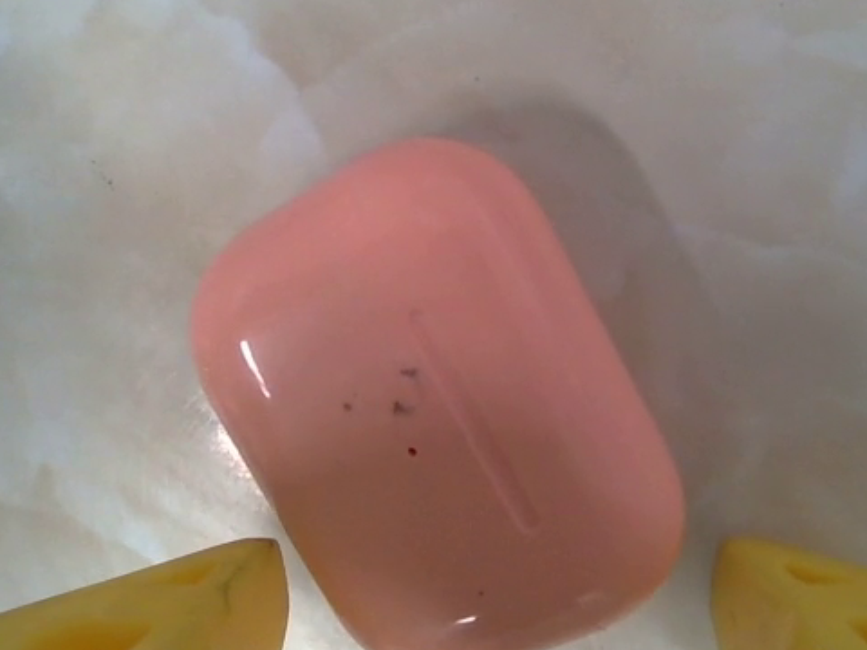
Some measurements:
Tell me if the pink charging case located at x=432, y=408 is wider than 0.02m. Answer yes or no. -> yes
